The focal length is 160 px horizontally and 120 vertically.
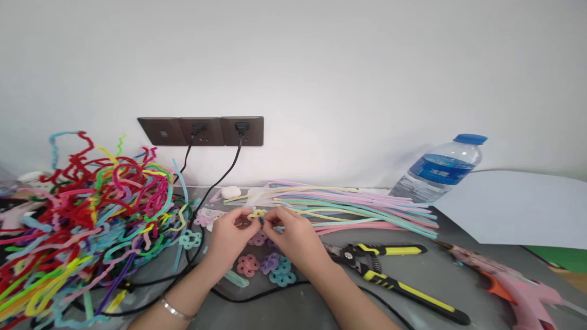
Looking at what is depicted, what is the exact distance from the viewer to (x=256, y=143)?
33.7cm

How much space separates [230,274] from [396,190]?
16.52 inches

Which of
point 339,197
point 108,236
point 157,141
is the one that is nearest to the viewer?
point 108,236

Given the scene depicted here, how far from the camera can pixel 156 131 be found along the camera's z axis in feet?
0.89

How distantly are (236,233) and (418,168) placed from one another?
1.253ft

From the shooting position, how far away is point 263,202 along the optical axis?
1.267ft

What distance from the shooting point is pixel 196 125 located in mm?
274

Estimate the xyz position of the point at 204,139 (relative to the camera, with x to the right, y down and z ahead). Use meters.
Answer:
(-0.190, -0.073, 0.309)

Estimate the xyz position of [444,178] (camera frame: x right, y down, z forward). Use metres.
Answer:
(0.256, 0.032, 0.370)

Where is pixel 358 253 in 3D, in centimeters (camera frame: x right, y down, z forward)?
(10.8, 20.5, 32.4)

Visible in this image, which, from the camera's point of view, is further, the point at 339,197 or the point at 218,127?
the point at 339,197

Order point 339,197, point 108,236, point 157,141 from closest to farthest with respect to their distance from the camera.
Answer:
point 108,236 < point 157,141 < point 339,197

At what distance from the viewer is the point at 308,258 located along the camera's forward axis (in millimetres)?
236

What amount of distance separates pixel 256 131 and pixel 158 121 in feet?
0.64

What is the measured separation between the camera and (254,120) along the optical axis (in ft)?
0.99

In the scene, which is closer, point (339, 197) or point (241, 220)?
point (241, 220)

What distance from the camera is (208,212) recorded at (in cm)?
32.7

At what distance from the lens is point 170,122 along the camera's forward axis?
0.26m

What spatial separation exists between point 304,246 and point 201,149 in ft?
1.07

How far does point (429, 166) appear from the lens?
37.7 cm

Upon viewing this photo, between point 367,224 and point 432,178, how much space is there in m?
0.17

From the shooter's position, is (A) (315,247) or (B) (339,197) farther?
(B) (339,197)

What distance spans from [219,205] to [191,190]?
8.7 cm
